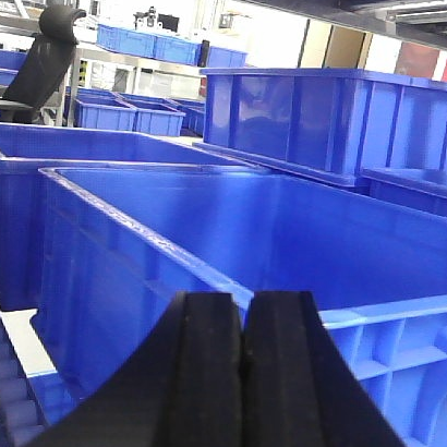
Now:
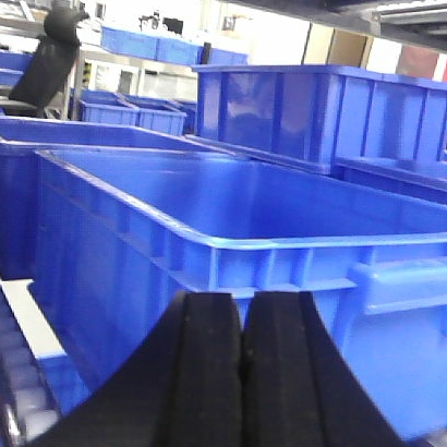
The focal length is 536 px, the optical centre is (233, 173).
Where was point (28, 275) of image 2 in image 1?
[31, 305]
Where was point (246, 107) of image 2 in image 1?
[257, 110]
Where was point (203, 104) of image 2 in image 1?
[212, 107]
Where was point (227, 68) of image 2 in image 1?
[238, 71]
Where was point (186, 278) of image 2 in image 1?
hidden
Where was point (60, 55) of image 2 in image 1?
[56, 53]
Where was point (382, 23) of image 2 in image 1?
[397, 22]
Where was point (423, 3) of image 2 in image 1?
[443, 2]
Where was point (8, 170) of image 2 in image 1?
[8, 189]
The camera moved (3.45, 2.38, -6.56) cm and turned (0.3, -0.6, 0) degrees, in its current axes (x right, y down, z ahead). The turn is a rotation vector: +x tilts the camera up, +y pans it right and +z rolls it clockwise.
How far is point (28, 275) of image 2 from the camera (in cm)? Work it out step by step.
Match in image 1: (31, 305)
Lens distortion: small
With the camera's turn undone = (31, 305) rotated by (-0.3, 0.6, 0) degrees = (37, 307)
Parallax in y = 307 - 275 = 32 px
Pixels from centre = 307 - 173 = 134 px
Depth = (focal length * move down - pixels from centre * move ahead) / parallax = (536 * 2.38 - 134 * (-6.56)) / 32 = (1275.68 - (-879.04)) / 32 = 2154.72 / 32 = 67.3 cm
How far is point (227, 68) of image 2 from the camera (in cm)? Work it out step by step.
Match in image 1: (238, 71)
Lens distortion: small
With the camera's turn undone = (238, 71) rotated by (-0.3, 0.6, 0) degrees = (244, 74)
Parallax in x = 244 - 227 = 17 px
Pixels from centre = 244 - 233 = 11 px
Depth = (focal length * move right - pixels from centre * move ahead) / parallax = (536 * 3.45 - 11 * (-6.56)) / 17 = (1849.2 - (-72.16)) / 17 = 1921.36 / 17 = 113.0 cm
